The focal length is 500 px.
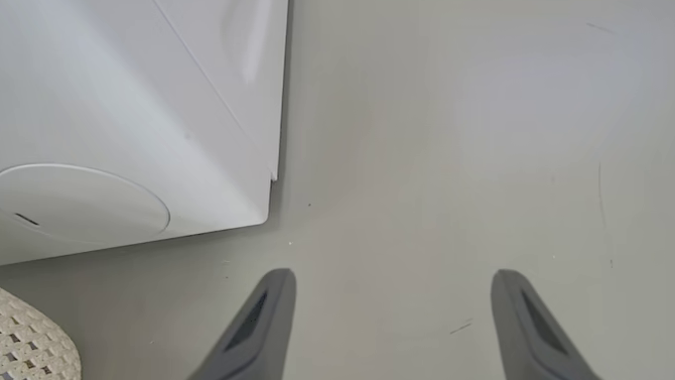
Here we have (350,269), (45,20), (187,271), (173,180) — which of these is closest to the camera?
(45,20)

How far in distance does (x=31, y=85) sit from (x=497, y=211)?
0.931 ft

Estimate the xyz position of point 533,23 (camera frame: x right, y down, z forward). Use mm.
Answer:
(169, -144, 414)

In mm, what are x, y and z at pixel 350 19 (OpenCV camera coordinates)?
(13, -164, 478)

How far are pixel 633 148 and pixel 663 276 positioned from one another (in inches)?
3.76

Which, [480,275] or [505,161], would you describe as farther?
[505,161]

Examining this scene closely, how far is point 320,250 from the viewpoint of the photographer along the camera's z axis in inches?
14.42

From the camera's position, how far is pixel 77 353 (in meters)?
0.37

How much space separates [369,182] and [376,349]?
12.7cm

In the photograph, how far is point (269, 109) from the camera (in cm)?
39.7

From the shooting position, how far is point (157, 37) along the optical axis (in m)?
0.26

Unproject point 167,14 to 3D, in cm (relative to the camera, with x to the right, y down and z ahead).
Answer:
(-9.0, -9.4, 27.2)

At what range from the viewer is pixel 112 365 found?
372 mm

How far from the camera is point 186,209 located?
34.8 centimetres

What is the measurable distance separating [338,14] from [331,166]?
0.17 metres

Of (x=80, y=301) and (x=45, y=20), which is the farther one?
(x=80, y=301)

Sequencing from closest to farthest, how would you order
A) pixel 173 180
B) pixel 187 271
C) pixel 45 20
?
1. pixel 45 20
2. pixel 173 180
3. pixel 187 271

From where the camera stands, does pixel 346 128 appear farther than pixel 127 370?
Yes

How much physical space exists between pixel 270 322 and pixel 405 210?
0.935 feet

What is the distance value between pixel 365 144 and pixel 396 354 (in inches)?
6.65

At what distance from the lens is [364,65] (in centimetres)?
44.5

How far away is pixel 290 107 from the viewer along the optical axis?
44.5 cm

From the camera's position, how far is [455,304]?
1.044 feet
